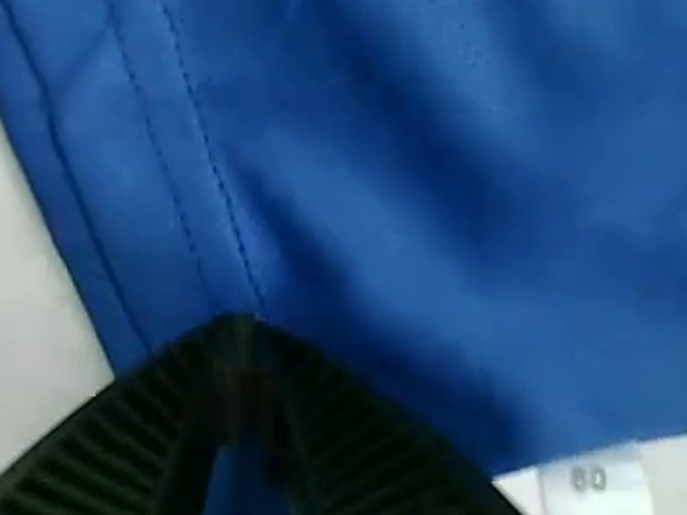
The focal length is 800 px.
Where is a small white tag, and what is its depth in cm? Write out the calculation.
Position in the image: (595, 492)
Edges: (543, 500), (646, 485)
Span in pixels = √((646 - 543)² + (500 - 485)²) = 104 px
Actual span ≈ 1.7 cm
Distance = focal length · actual span / span in pixels = 800 · 1.7 / 104 = 13.1 cm
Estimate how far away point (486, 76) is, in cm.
12.1
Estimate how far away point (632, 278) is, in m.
0.130
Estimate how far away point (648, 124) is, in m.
0.125
